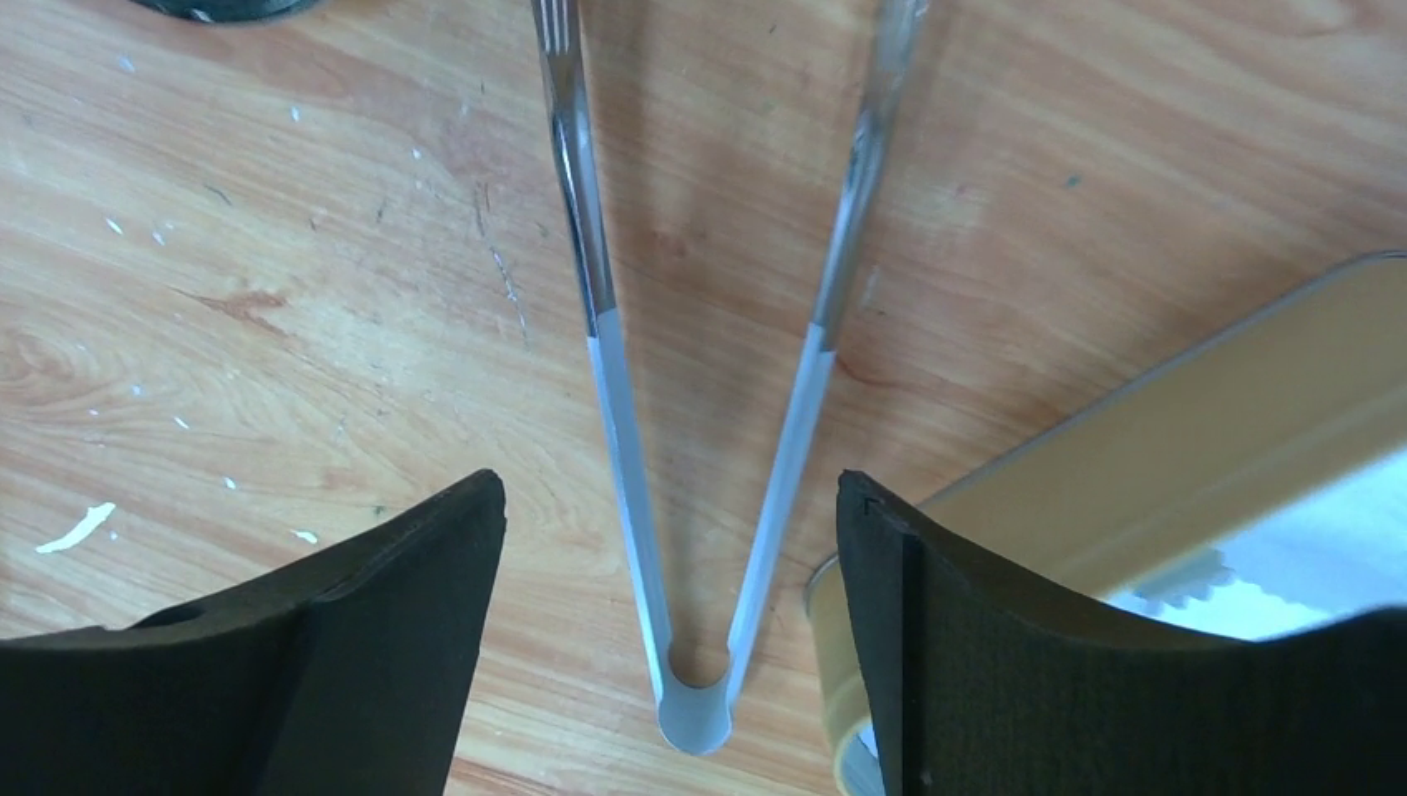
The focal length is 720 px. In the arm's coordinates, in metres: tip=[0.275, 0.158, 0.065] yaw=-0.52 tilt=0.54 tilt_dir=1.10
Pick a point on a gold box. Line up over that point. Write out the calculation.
Gold box: at (1195, 431)
Spot straight below the gripper: (680, 411)
Error right in the picture ≈ 0.116 m
Error up in the picture ≈ 0.008 m (measured parallel to the ground, though from here the point appears below the landing spot)
Picture right, in the arm's axes = (cos(yaw), sin(yaw)) = (cos(-0.52), sin(-0.52)) = (0.868, -0.497)
Picture up, in the arm's axes = (-sin(yaw), cos(yaw)) = (0.497, 0.868)
Move = error right * picture right + error up * picture up = 0.116 * (0.868, -0.497) + 0.008 * (0.497, 0.868) = (0.105, -0.051) m
Goal = tip + move = (0.275, 0.158) + (0.105, -0.051) = (0.380, 0.107) m
Length of the move = sqrt(0.105^2 + (-0.051)^2) = 0.117 m
Lined up to begin with (within 0.02 m)? 0.117 >= 0.02, so no
